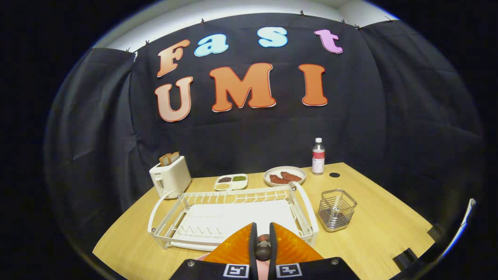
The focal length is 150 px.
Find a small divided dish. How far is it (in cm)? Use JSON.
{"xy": [231, 181], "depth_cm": 67.6}
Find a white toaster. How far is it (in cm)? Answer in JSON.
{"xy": [170, 175], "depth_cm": 53.2}
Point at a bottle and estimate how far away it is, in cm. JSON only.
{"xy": [318, 156], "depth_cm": 64.5}
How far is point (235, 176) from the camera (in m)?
0.740
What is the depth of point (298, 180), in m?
0.633
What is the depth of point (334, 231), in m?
0.322
